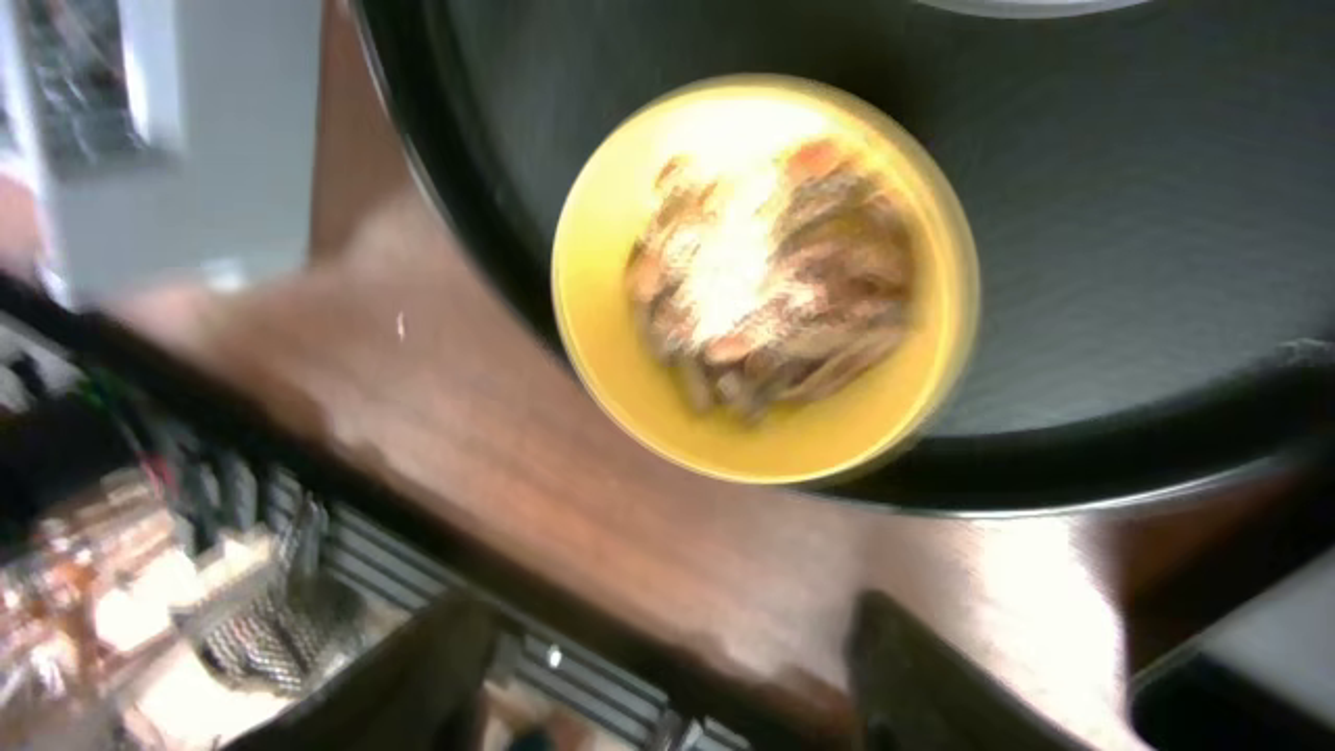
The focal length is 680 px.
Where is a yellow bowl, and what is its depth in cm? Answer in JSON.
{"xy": [739, 115], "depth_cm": 19.5}
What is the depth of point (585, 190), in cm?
19.8
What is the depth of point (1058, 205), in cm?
20.1
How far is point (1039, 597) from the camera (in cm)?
26.7
